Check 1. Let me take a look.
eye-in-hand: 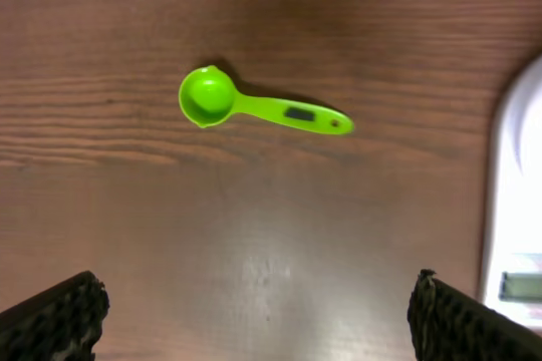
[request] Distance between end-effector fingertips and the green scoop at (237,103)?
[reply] 7.6 inches
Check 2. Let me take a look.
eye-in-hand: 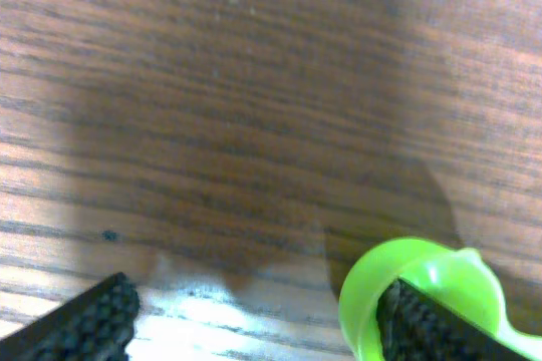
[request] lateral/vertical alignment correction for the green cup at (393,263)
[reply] 1.6 inches right, 0.3 inches up
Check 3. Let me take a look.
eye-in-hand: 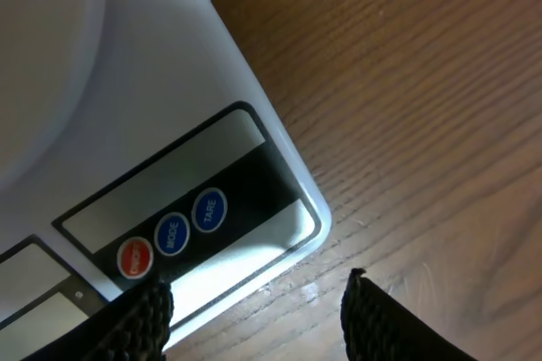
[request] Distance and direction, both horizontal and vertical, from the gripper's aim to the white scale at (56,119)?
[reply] 2.0 inches left, 2.0 inches up
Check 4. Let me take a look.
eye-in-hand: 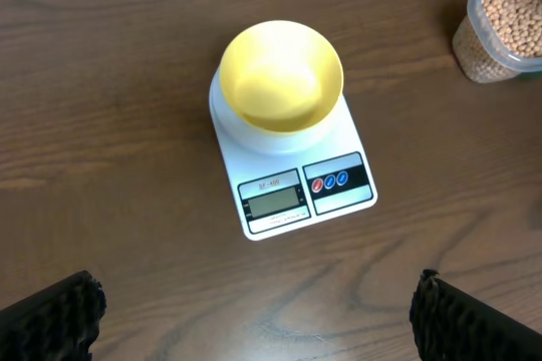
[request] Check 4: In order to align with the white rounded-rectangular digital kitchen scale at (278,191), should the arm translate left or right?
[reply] right
